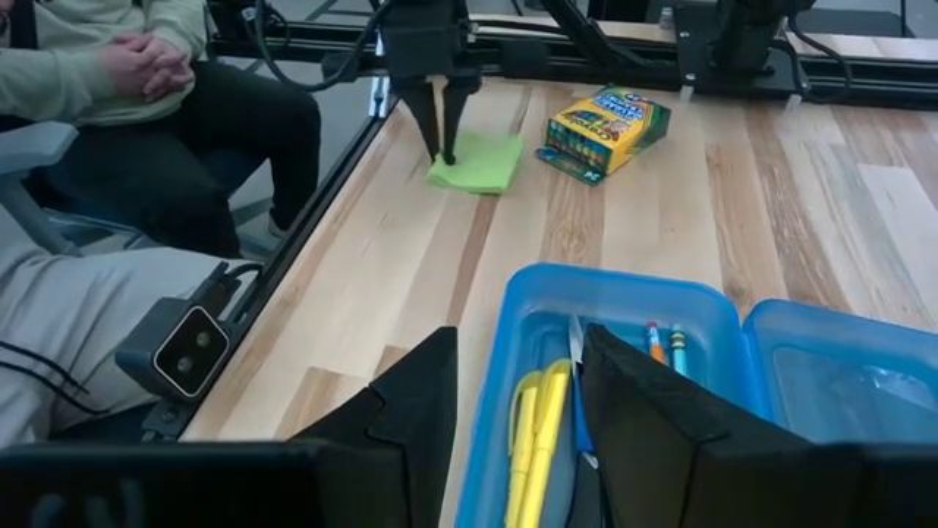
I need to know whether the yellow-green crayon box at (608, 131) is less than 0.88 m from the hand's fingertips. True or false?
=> true
